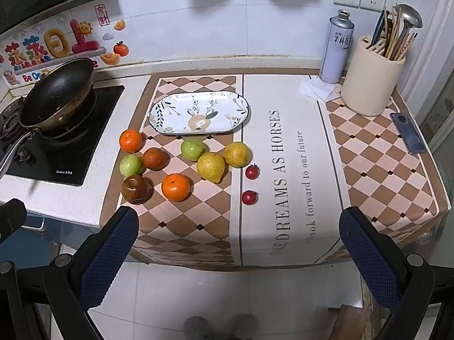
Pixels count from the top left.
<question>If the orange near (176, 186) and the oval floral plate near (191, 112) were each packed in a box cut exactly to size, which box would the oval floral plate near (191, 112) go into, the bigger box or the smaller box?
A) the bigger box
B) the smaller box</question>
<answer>A)</answer>
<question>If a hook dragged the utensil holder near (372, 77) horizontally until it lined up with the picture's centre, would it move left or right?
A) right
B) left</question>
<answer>B)</answer>
